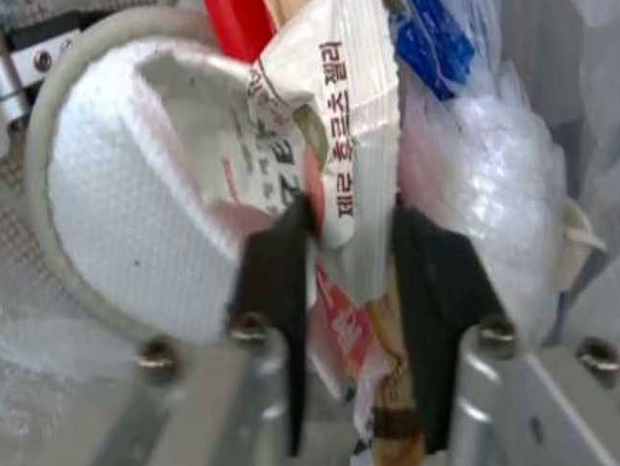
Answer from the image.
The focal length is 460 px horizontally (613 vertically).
Operator: Estimate, in the real 3D scene, the distance from the point at (297, 228) to the point at (352, 254).
Robot: Roughly 0.022 m.
Operator: Tell me the distance from the viewpoint to the point at (362, 281).
Robot: The depth is 0.136 m.
Operator: the point at (275, 147) vs the point at (297, 228), which is further away
Robot: The point at (275, 147), it's more distant.
Operator: Determine whether the point at (291, 161) is positioned at a distance of less than 0.32 m from the camera. Return a boolean.
Robot: true
Operator: what depth is the point at (363, 213) at
Robot: Looks like 0.129 m.
Operator: what depth is the point at (320, 196) at
Robot: The depth is 0.128 m.
Operator: Depth to the point at (352, 254), please.
Robot: The depth is 0.133 m.
